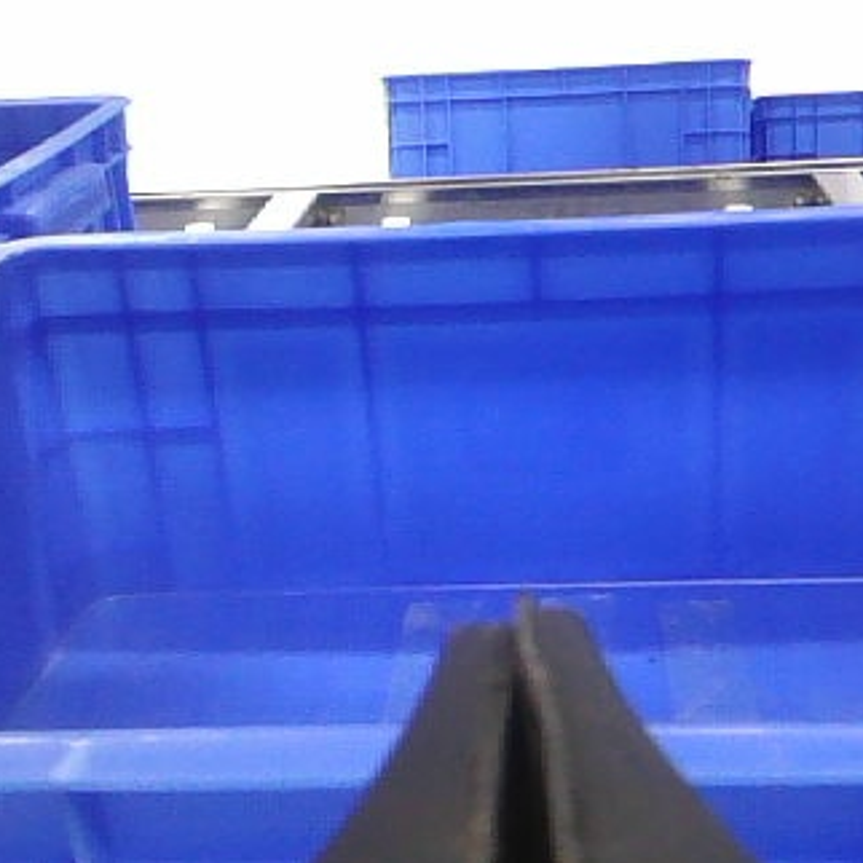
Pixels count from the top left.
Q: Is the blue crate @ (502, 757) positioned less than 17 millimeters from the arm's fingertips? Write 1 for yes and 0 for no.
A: 0
